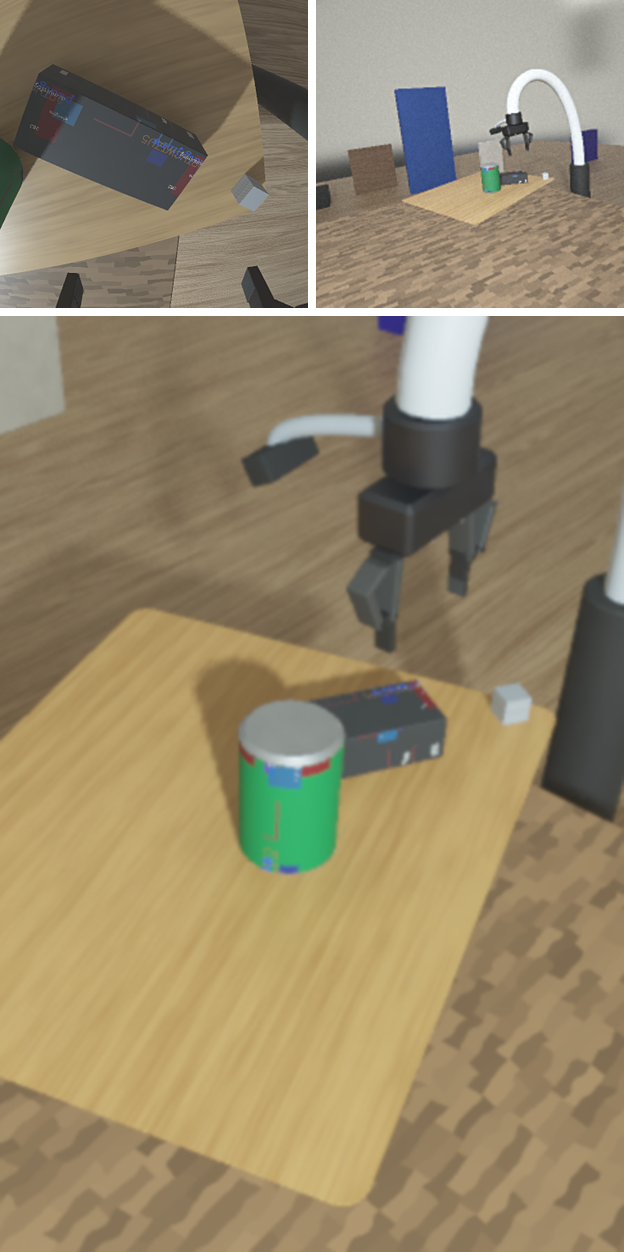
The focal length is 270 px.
Operator: Distance between the cube at [249, 193] and the box at [107, 139] please
Robot: Somewhere around 0.15 m.
Operator: I want to know how far the box at [107, 139] is from the camera.
Robot: I'd say 0.19 m.
Operator: What depth does the camera see the cube at [249, 193] at?
Robot: Estimated at 0.25 m.
Operator: The point at [215, 97] and the point at [119, 104]: which one is nearer to the camera?
Robot: The nearer one is the point at [119, 104].
Operator: Between the point at [96, 166] and the point at [261, 268], which is at greater depth?
Robot: The point at [261, 268], by depth.
Operator: How far apart, point to point, are the point at [39, 148] and the point at [208, 95]?
Robot: My estimate is 0.14 m.
